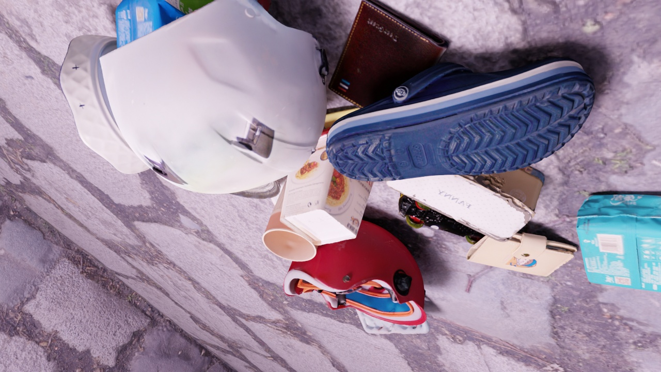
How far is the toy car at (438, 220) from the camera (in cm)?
63.7
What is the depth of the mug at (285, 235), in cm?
73.0
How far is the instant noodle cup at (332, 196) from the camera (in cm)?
63.2
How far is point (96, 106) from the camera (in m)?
0.66
